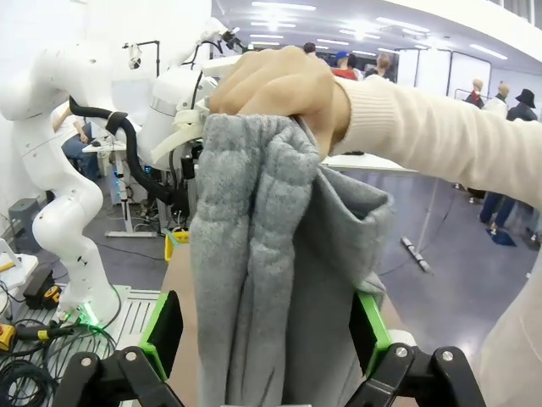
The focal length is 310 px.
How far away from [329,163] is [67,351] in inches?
64.00

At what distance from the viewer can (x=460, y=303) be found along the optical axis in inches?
74.06

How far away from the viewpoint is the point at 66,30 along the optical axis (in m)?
2.754

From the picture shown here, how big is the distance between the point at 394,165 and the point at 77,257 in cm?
178.4

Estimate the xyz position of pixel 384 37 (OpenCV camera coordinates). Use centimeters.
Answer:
(229.2, -353.2, 524.3)

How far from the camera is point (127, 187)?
8.230ft

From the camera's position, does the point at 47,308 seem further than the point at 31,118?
Yes

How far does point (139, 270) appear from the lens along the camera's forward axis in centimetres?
215.7

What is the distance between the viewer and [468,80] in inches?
158.63

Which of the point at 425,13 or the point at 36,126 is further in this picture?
the point at 425,13

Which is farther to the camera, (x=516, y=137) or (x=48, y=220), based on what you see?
(x=48, y=220)

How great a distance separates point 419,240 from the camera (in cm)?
240.5

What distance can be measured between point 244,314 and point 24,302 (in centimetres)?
107.8

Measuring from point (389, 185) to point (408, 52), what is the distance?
3479mm

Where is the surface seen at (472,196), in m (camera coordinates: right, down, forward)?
(2.686, -0.214, 3.476)

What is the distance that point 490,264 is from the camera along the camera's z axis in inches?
89.13

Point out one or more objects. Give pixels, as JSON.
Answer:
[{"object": "bunched cloth", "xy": [254, 253]}]

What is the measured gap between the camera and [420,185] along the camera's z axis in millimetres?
3943
